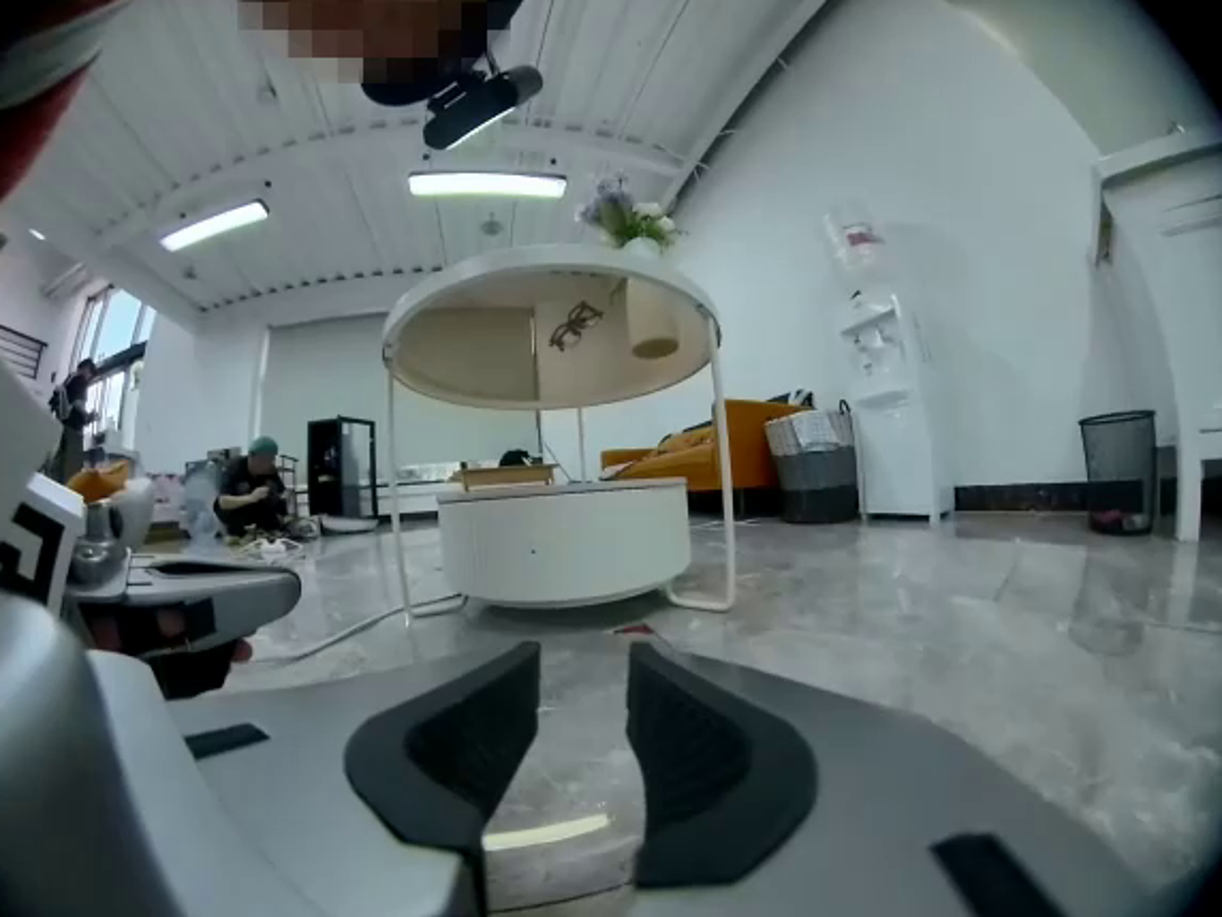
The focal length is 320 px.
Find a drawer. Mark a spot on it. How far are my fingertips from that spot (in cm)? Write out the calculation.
Where the fingertips would meet: pixel (566, 639), depth ≈ 10.7 cm
Drawer: pixel (562, 541), depth ≈ 38.7 cm
Forward = object depth - fingertip depth = 38.7 - 10.7 = 28.0 cm
Right of the fingertips ≈ -2.2 cm
Down from the fingertips ≈ 1.2 cm
Total distance = sqrt(forward^2 + right^2 + down^2) = sqrt(28.0^2 + (-2.2)^2 + 1.2^2) = 28.1 cm
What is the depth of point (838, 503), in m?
1.02
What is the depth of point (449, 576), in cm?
46.0
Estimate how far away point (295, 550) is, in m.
1.28
